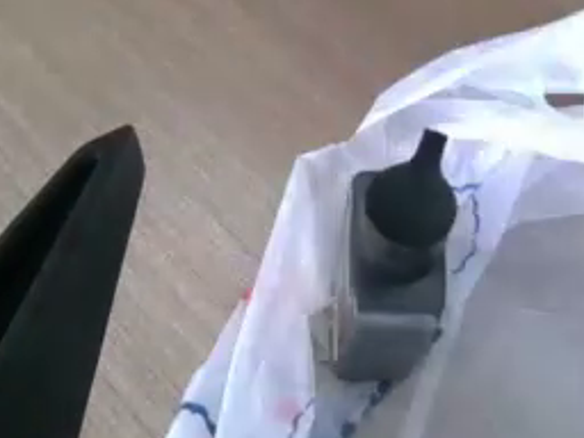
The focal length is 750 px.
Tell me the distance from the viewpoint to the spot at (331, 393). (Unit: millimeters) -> about 349 mm
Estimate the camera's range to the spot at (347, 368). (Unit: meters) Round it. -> about 0.34 m
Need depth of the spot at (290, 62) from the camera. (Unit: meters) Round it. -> about 0.45 m
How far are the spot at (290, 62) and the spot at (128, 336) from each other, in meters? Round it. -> about 0.18 m
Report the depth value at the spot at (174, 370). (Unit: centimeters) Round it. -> about 37 cm
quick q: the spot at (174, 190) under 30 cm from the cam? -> no
